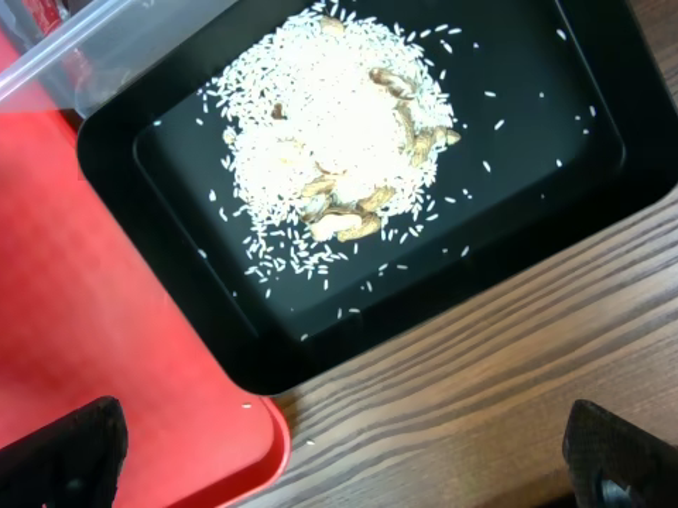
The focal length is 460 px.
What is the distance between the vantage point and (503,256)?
263 mm

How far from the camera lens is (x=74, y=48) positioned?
176 mm

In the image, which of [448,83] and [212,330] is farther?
[212,330]

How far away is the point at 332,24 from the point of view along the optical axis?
247 millimetres

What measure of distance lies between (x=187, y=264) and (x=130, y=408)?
0.131 metres

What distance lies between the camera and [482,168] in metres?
0.260

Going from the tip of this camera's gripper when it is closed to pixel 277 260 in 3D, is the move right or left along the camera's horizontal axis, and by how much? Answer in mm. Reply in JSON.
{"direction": "left", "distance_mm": 39}

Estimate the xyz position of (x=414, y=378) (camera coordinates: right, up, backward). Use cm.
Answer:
(5.0, -8.3, -30.3)

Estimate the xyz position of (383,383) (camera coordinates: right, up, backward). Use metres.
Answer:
(0.030, -0.087, -0.307)

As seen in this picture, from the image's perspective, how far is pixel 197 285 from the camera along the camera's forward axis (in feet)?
0.932

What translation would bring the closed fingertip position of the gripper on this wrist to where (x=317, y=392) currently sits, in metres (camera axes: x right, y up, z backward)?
(-0.016, -0.061, -0.220)

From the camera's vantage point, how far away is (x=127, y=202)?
26.5cm

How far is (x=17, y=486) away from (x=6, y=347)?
33.3 centimetres

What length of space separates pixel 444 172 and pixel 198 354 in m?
0.202

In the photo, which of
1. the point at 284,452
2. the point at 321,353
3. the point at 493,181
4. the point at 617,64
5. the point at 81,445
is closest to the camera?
the point at 81,445

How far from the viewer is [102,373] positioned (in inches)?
12.92

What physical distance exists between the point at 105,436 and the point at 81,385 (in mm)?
291

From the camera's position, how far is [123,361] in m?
0.324

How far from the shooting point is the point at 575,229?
0.796 feet

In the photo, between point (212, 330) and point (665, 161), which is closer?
point (665, 161)

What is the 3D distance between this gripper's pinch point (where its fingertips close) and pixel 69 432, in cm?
5.0

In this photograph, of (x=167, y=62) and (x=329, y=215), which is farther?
(x=329, y=215)

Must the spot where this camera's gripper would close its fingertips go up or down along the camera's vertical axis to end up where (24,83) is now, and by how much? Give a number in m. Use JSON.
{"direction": "up", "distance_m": 0.102}

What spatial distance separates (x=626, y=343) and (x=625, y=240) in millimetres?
67

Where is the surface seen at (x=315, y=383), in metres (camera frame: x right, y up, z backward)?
(-0.016, -0.088, -0.313)

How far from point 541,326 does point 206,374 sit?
0.736 ft

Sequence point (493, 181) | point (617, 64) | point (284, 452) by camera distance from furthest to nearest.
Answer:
point (284, 452), point (493, 181), point (617, 64)
